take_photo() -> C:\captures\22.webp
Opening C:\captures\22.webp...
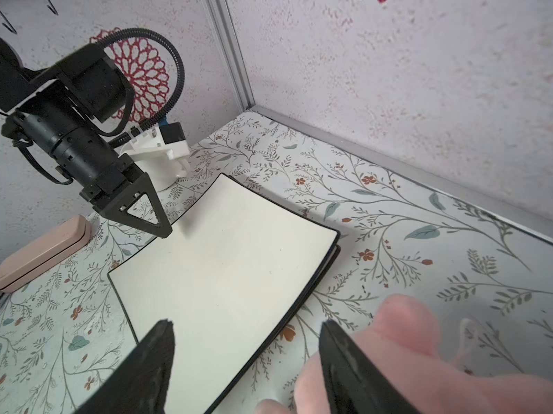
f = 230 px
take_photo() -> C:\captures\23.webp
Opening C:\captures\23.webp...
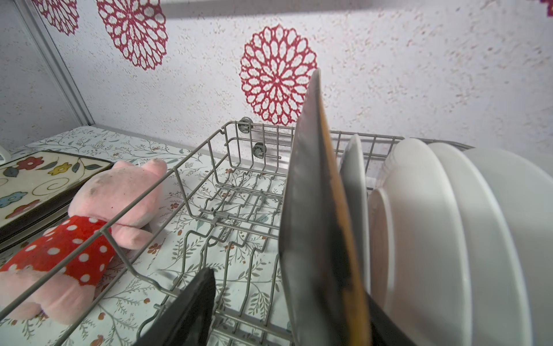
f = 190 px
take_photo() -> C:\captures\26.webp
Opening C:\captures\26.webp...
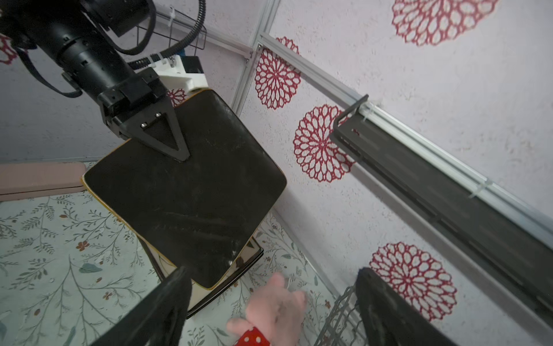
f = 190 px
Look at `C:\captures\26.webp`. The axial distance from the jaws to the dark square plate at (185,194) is 6.3 in.
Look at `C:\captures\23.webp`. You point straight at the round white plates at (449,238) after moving 3.3 in right and 0.7 in up.
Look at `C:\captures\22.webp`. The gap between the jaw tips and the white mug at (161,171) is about 15.7 in.
